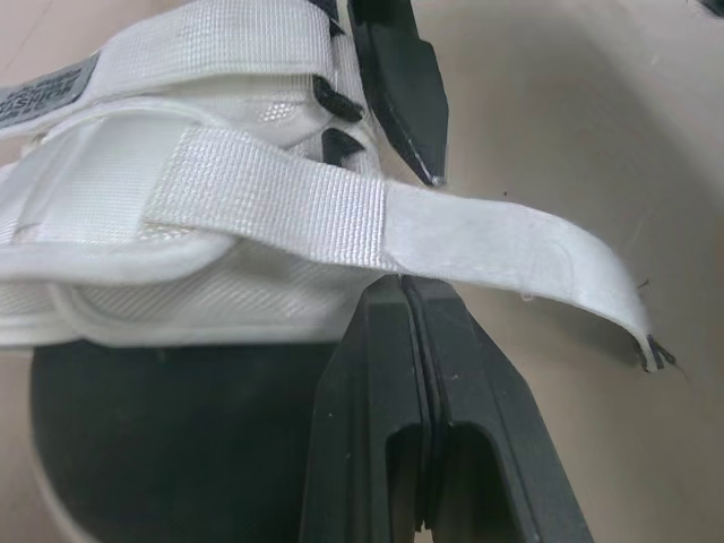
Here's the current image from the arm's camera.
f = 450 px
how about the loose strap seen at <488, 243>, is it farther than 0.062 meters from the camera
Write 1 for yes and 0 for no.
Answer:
1
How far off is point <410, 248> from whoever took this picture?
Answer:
9.3 centimeters
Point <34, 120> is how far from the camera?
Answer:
11.6 centimeters
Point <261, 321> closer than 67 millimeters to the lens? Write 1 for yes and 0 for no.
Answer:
0
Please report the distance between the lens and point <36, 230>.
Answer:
8.7 centimeters
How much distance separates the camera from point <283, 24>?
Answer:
11.3 centimeters
